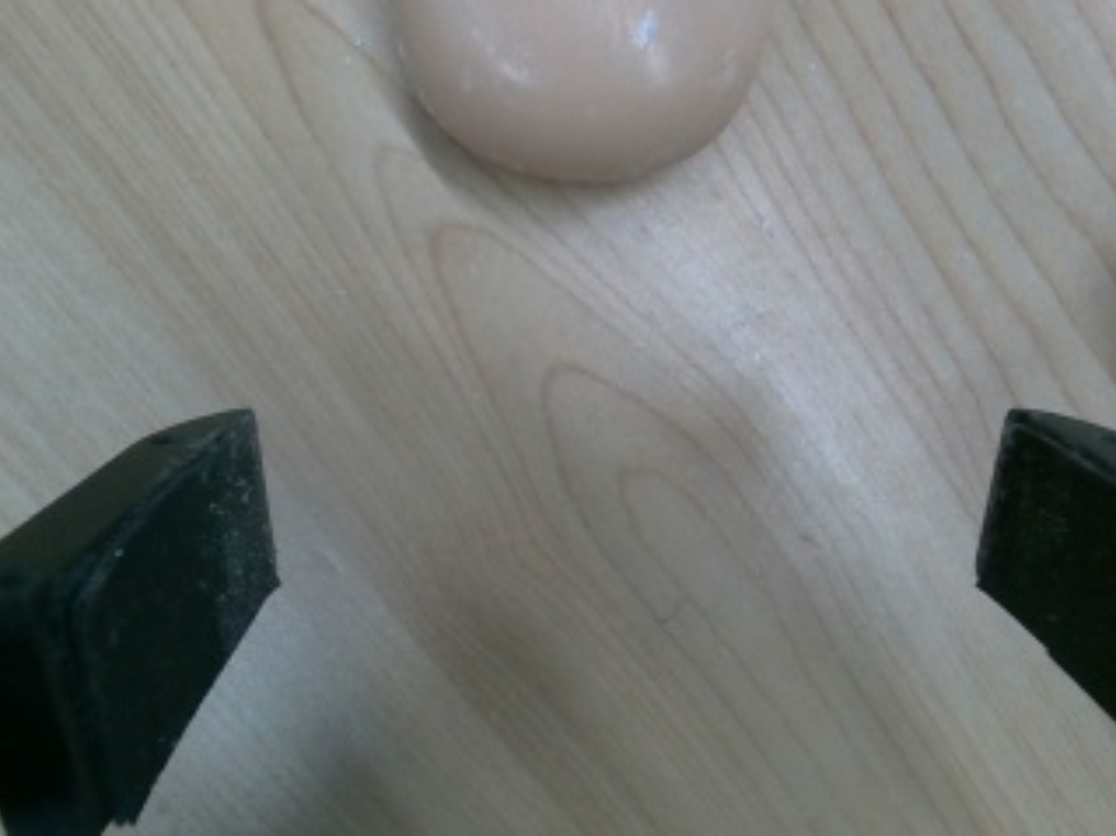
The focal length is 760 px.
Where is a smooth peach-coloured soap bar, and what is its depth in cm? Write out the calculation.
Pixel: (582, 89)
Opposite edges: (418, 89), (746, 89)
Size in the image = 746 - 418 = 328 px
Physical size ≈ 4.7 cm
Distance = focal length * physical size / size in the image = 760 * 4.7 / 328 = 10.9 cm
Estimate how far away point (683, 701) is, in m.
0.135
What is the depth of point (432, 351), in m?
0.125
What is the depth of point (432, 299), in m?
0.125
